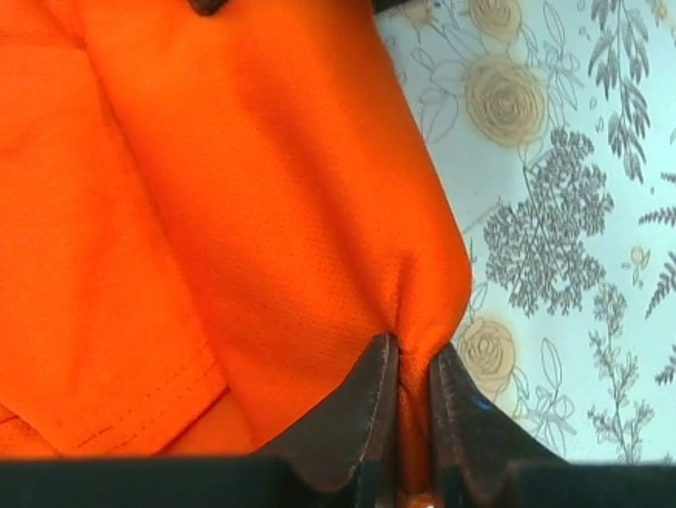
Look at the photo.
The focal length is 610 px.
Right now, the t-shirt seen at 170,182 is 7.8 cm from the gripper tips.
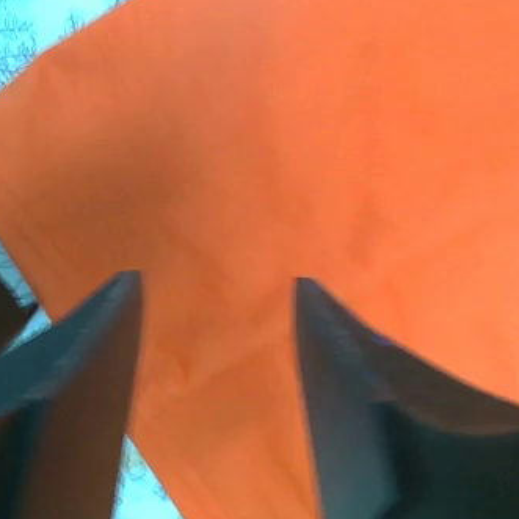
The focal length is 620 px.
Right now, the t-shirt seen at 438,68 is 13.5 cm from the gripper tips.
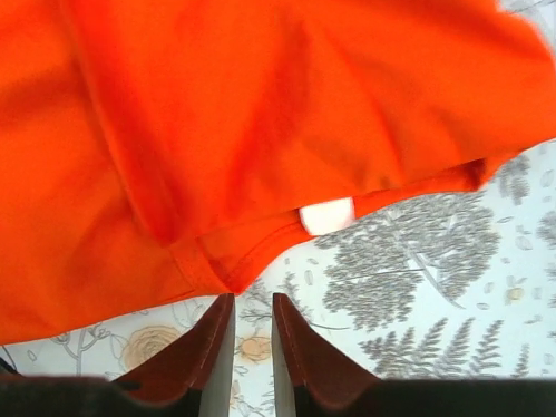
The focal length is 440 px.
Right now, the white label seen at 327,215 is 8.6 cm from the gripper tips.
